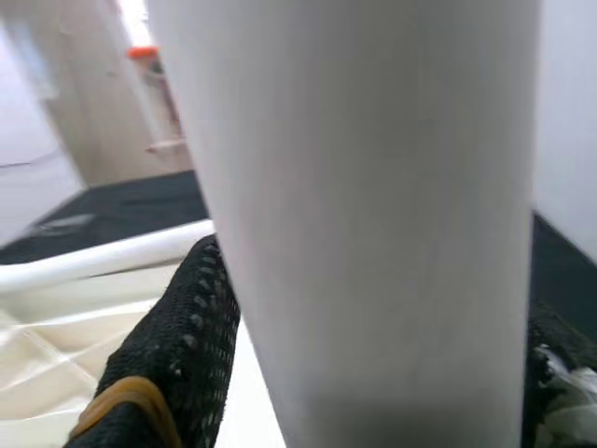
Input: At what distance from the camera does point 155,323 appear? Reply in plain English.
Output: Seen from the camera, point 155,323 lies at a depth of 6.3 centimetres.
Input: What's the range from the camera to point 46,343? Reply in plain English.
Output: The camera depth at point 46,343 is 35.7 centimetres.
Input: How far into the scene is point 118,418, counting from the camera? Reply in plain English.
Output: Seen from the camera, point 118,418 lies at a depth of 5.6 centimetres.
Input: What's the camera's distance to point 139,409? Reply in plain English.
Output: Point 139,409 lies at roughly 5.7 centimetres from the camera.
